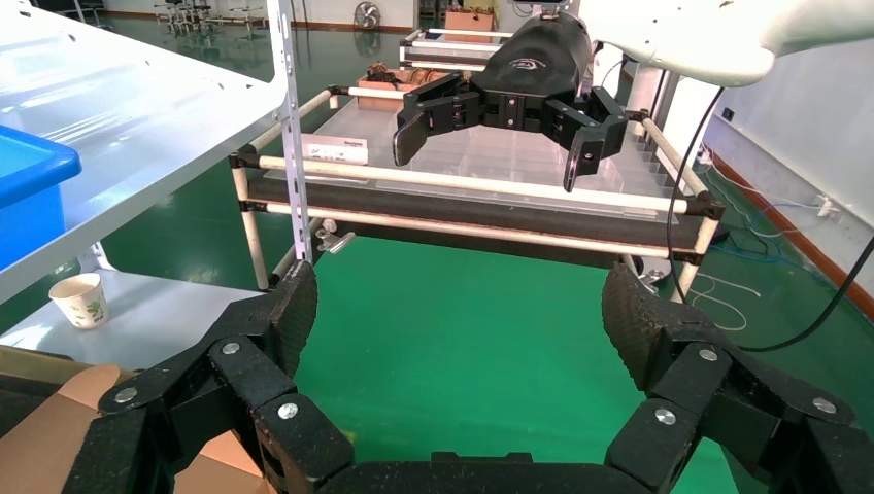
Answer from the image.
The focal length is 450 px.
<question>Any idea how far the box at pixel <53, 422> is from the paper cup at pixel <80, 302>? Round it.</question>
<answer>Roughly 43 cm.</answer>
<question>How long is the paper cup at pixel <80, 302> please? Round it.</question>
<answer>Roughly 9 cm.</answer>
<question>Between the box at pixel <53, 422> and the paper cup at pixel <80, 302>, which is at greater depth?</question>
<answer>The paper cup.</answer>
